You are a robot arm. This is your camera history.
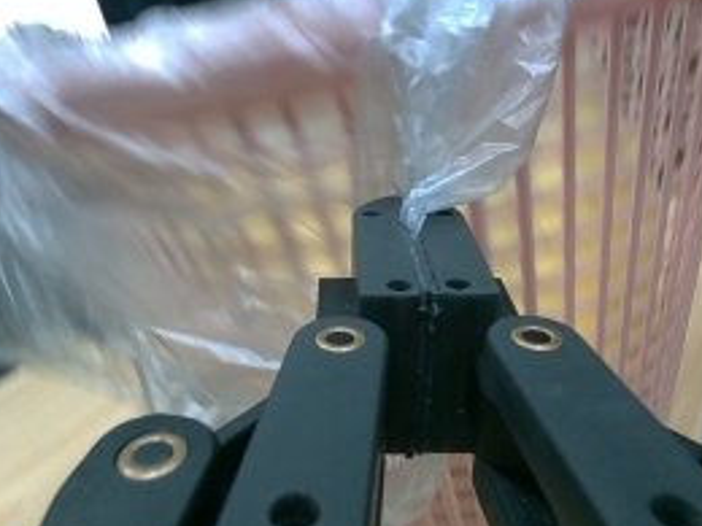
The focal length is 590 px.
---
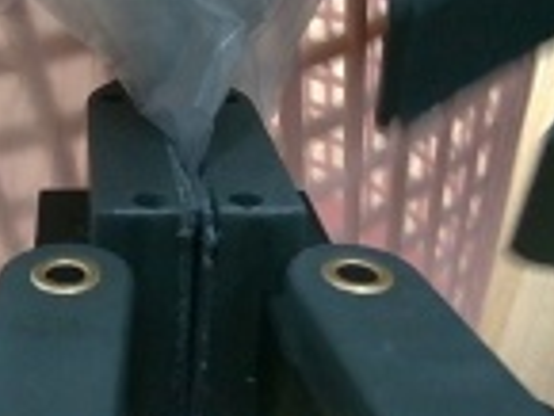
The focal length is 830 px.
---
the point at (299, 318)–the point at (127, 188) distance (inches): 1
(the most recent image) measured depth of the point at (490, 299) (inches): 13
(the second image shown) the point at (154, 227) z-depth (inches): 3
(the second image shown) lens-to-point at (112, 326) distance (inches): 3
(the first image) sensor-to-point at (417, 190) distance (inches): 5
